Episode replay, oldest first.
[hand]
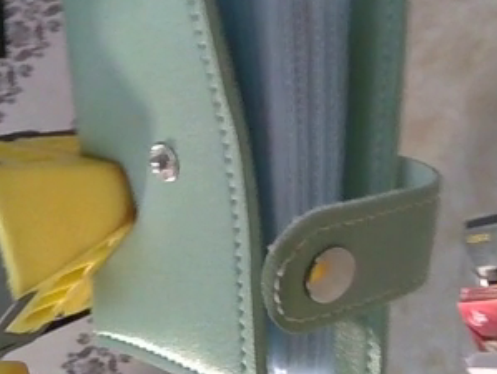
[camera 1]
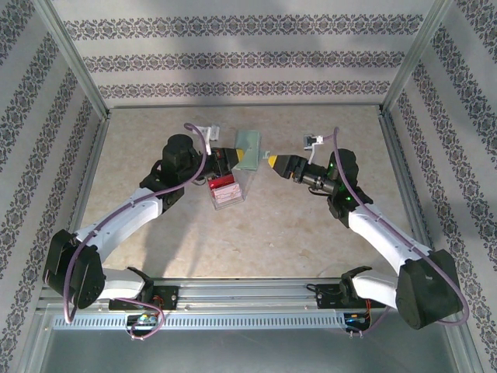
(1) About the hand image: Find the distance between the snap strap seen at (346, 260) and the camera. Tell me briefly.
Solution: Its depth is about 13.1 cm.
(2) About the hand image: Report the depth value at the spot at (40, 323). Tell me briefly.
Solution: Somewhere near 19.3 cm.
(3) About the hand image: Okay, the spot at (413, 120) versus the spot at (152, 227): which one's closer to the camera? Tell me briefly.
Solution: Should be the spot at (152, 227).
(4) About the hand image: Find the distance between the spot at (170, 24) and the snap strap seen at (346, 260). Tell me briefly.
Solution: They're about 6.0 cm apart.
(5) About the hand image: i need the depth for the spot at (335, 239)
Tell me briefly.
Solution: It's roughly 12.8 cm from the lens.
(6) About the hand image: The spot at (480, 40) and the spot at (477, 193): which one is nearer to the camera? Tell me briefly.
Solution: The spot at (477, 193) is nearer the lens.
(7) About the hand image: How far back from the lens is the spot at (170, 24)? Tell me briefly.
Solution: Maybe 13.4 cm.
